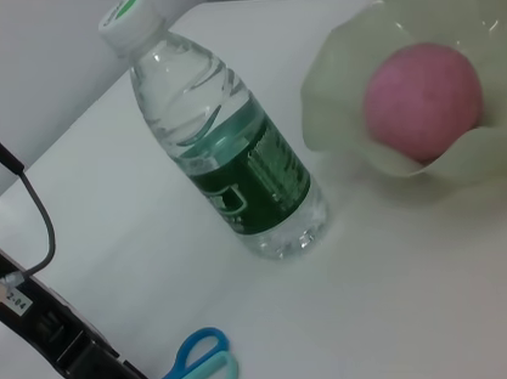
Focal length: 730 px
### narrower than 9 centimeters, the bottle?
Yes.

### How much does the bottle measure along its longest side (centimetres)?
About 18.0 centimeters.

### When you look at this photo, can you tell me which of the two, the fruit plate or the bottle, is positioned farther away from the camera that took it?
The fruit plate is the farther one.

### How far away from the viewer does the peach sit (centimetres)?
It's about 39.8 centimeters away.

